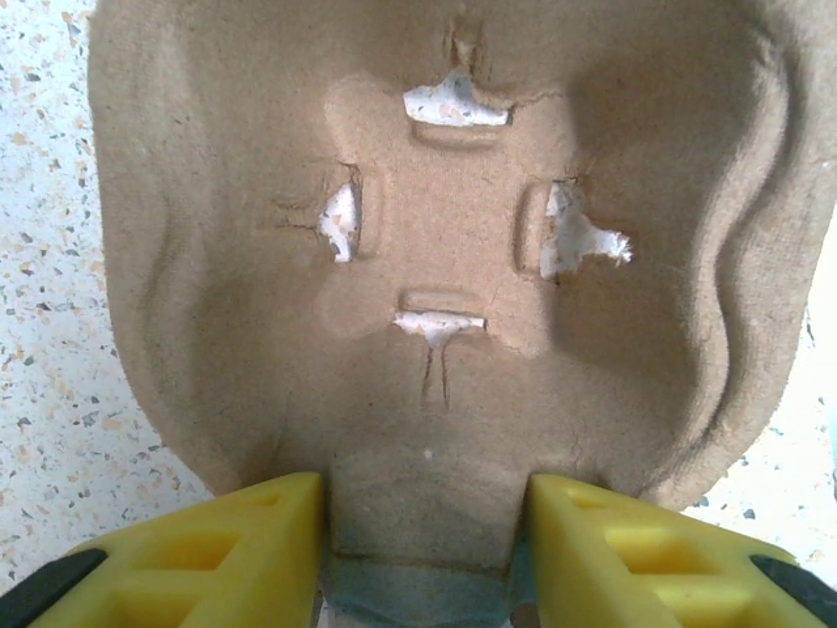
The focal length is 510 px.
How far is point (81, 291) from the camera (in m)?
0.12
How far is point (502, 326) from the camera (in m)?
0.12
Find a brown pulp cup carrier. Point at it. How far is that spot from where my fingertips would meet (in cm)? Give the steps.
Where the fingertips would meet: at (425, 500), depth ≈ 9.3 cm
Brown pulp cup carrier: at (629, 378), depth ≈ 9.3 cm
Ahead = object depth - fingertip depth = 9.3 - 9.3 = 0.0 cm
Right of the fingertips ≈ 3.7 cm
Down from the fingertips ≈ -2.2 cm
Distance = sqrt(ahead^2 + right^2 + down^2) = sqrt(0.0^2 + 3.7^2 + (-2.2)^2) = 4.3 cm
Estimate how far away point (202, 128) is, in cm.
7.6
